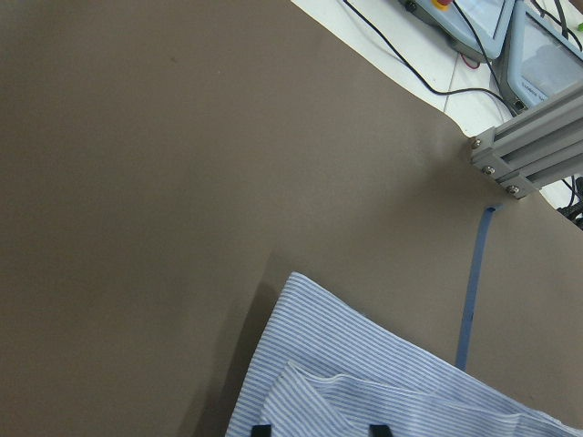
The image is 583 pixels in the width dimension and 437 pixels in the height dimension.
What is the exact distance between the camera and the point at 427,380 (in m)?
0.284

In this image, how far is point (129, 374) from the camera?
0.685 ft

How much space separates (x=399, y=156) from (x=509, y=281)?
0.473 ft

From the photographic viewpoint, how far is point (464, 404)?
29.0cm

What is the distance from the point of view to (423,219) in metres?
0.336

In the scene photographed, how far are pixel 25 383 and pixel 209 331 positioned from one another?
0.086m

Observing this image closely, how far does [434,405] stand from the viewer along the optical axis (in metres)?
0.275

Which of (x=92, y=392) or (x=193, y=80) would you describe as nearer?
(x=92, y=392)

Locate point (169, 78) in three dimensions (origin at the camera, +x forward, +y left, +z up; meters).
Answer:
(0.270, 0.078, 0.091)

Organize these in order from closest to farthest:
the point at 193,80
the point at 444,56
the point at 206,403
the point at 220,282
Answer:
the point at 206,403, the point at 220,282, the point at 193,80, the point at 444,56

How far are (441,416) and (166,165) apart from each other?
23.7 cm

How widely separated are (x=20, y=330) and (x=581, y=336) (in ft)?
1.430

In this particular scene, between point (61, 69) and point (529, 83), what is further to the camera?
point (529, 83)

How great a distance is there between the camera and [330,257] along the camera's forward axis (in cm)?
28.4

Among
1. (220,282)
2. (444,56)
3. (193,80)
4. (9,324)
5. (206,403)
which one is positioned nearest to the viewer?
(9,324)

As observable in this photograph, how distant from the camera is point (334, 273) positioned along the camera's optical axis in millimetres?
282

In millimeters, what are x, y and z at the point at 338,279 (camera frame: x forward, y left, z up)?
(282, -31, -39)

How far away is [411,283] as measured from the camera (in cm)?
31.0

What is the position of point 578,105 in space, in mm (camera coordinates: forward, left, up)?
(301, -205, 83)

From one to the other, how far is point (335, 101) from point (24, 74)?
208mm

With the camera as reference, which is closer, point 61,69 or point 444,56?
point 61,69

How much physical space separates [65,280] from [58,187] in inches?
1.95

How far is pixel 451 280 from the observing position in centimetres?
33.0
